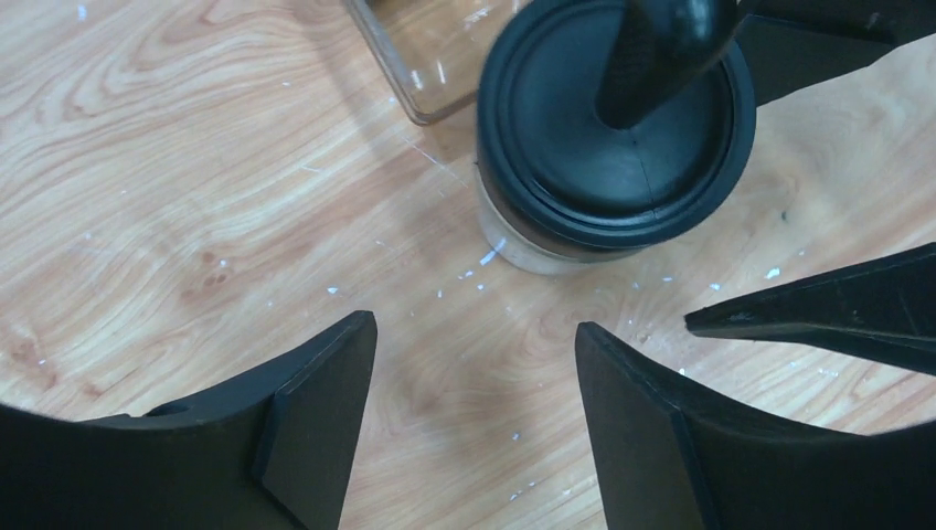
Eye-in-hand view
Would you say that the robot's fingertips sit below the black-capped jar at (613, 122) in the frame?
yes
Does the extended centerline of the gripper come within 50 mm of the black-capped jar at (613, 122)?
no
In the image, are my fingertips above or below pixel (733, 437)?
above
